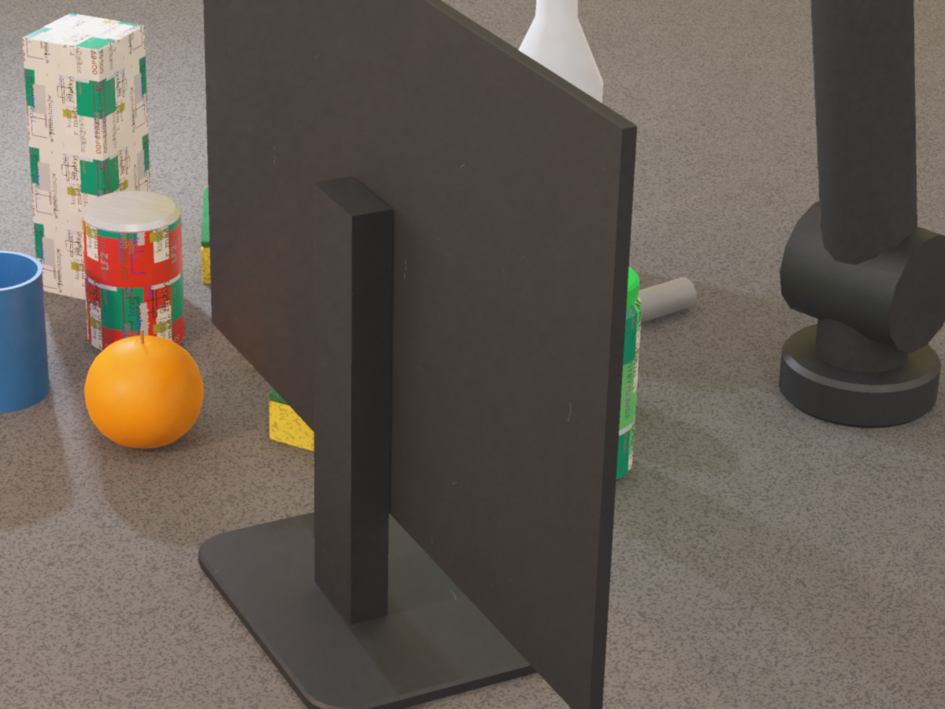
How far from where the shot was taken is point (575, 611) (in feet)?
3.97

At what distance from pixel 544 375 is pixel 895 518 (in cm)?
47.7

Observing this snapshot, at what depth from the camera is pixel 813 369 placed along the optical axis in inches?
67.29

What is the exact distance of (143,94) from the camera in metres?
1.84

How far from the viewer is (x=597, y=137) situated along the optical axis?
1.10 meters

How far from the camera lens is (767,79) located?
2.38m

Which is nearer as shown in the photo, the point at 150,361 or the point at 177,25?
the point at 150,361

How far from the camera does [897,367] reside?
1716 millimetres

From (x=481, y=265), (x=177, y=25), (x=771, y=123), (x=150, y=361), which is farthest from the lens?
(x=177, y=25)

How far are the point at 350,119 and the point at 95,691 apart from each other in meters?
0.37

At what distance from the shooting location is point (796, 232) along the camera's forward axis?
1.70 metres

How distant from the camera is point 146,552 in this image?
1.52m

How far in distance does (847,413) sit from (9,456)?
1.962ft

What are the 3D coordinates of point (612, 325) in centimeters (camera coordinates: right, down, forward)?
(6.7, -1.4, 112.0)

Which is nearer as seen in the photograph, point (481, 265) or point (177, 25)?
point (481, 265)

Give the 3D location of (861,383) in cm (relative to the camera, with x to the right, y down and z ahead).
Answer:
(28.1, 2.1, 169.2)

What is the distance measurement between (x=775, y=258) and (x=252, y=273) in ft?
1.91
